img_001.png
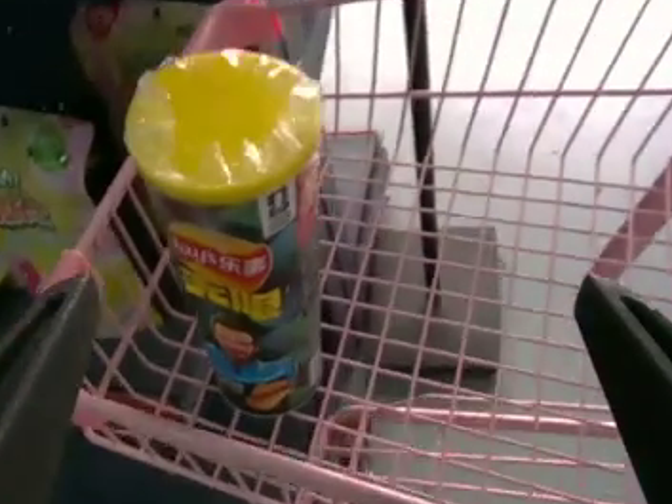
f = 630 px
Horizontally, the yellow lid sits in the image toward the left.
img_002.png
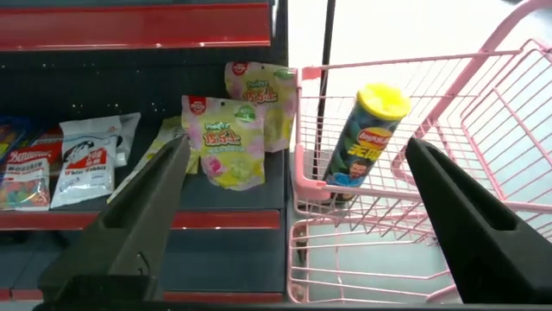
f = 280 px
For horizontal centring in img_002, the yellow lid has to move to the left.
